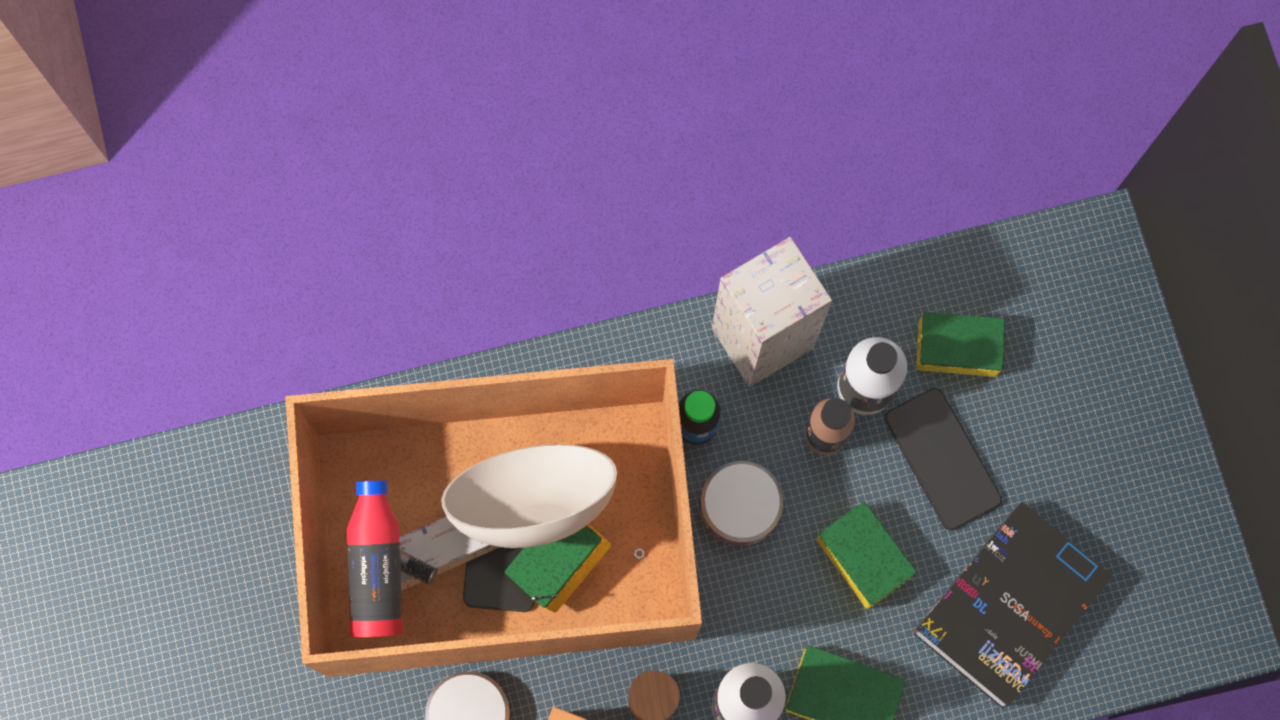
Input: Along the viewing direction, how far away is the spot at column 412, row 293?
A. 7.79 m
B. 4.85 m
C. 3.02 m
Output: C
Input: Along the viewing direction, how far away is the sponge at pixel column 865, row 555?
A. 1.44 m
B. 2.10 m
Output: B
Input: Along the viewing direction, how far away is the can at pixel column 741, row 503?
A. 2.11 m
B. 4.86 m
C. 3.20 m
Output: A
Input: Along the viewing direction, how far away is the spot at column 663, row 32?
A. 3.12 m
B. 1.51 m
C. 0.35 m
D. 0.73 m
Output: A
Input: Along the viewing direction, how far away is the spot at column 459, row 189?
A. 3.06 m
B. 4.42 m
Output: A
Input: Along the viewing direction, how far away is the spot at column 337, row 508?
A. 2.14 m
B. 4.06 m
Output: A
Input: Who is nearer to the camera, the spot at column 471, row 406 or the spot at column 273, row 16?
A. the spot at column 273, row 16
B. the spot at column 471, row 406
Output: B
